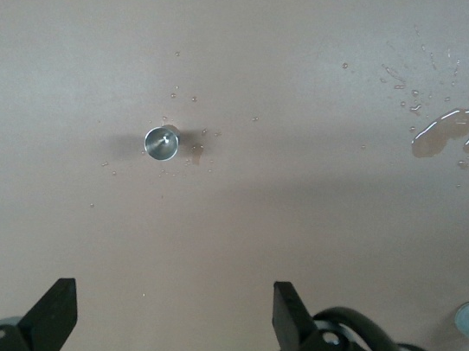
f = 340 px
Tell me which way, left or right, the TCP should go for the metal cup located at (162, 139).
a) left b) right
a) left
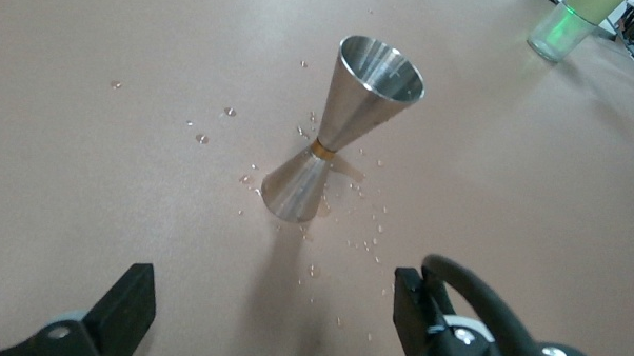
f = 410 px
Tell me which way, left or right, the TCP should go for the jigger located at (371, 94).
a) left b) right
b) right
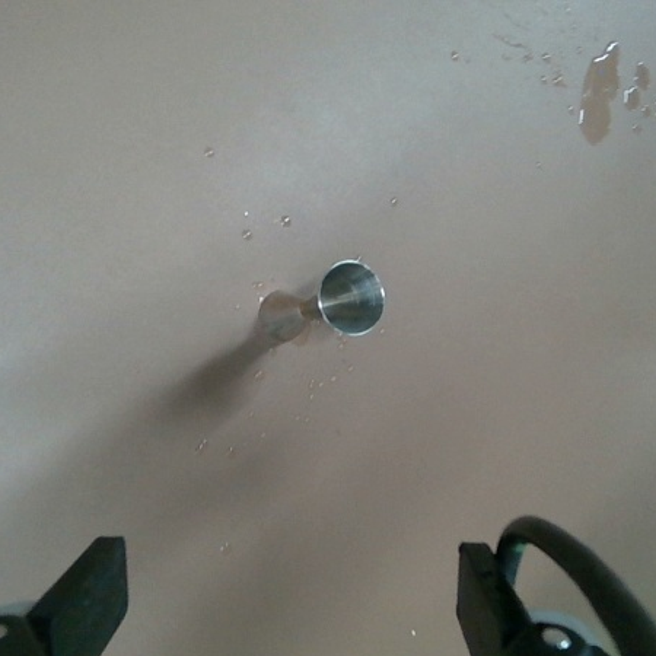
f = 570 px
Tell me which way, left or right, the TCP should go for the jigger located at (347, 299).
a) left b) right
b) right
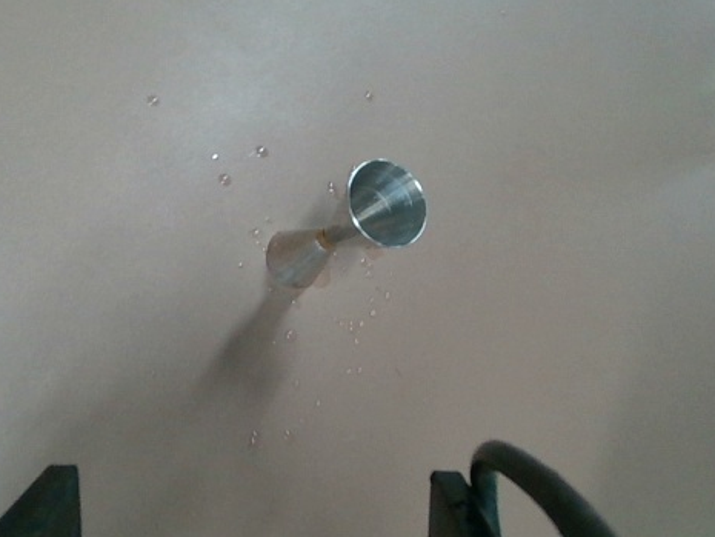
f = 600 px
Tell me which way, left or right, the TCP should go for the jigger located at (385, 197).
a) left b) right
b) right
